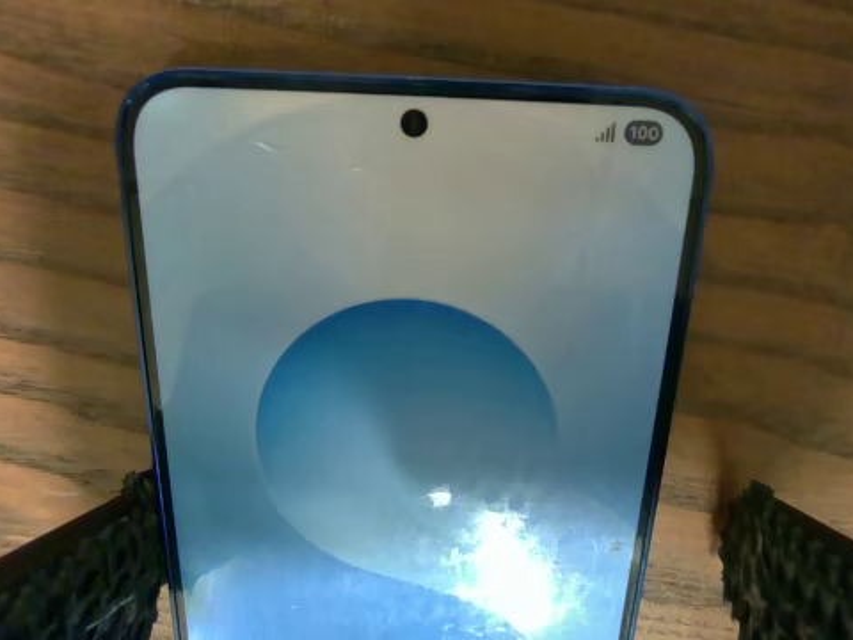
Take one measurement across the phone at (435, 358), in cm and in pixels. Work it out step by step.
Actual size ≈ 7.3 cm
Endpoints: (142, 352), (678, 363)
Size in the image = √((678 - 142)² + (363 - 352)²) = 536 px
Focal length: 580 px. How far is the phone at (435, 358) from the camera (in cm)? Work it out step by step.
Distance = focal length · actual size / size in the image = 580 · 7.3 / 536 = 7.9 cm
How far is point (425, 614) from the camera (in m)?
0.09
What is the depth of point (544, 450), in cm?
8.2
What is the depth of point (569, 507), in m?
0.09
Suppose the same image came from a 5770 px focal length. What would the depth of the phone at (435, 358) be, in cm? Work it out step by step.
Distance = focal length · actual size / size in the image = 5770 · 7.3 / 536 = 78.6 cm
